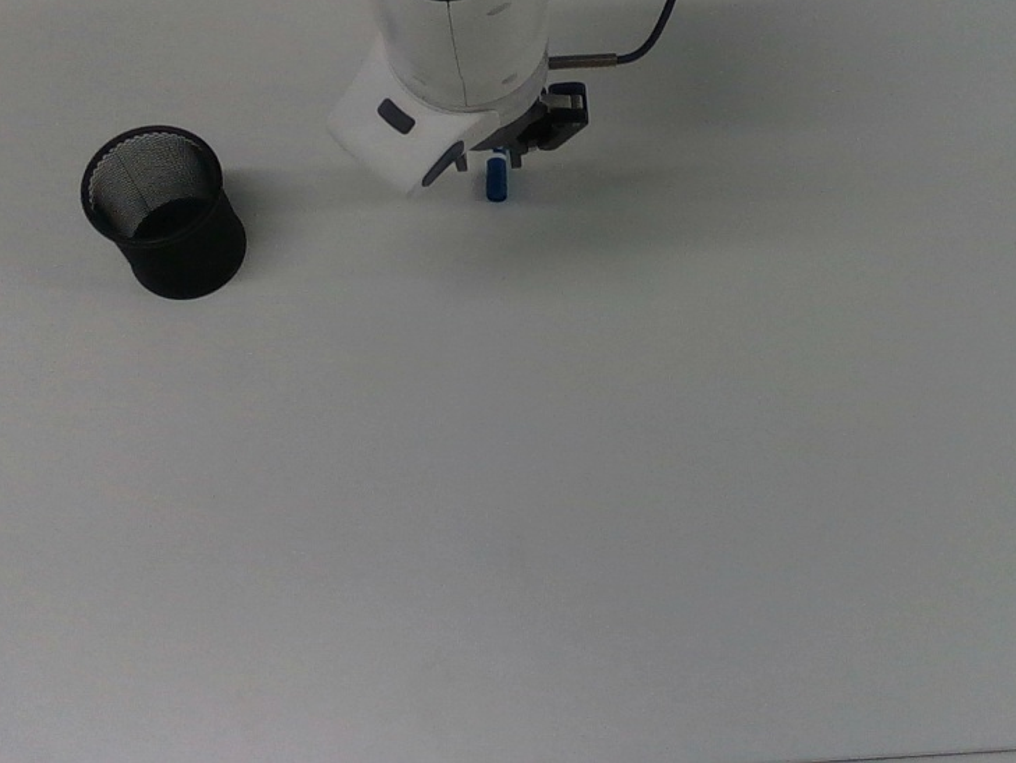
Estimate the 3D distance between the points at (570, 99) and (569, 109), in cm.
0.7
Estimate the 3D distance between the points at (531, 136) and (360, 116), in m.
0.186
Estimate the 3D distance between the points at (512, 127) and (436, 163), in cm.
7.6
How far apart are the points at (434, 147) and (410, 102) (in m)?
0.027
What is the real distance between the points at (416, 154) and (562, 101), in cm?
15.1
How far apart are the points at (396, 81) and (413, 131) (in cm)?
3.2
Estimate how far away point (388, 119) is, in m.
0.659
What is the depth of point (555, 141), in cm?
81.7
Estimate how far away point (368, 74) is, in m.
0.661
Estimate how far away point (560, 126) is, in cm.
79.2
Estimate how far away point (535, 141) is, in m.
0.832
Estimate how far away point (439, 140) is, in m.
0.656
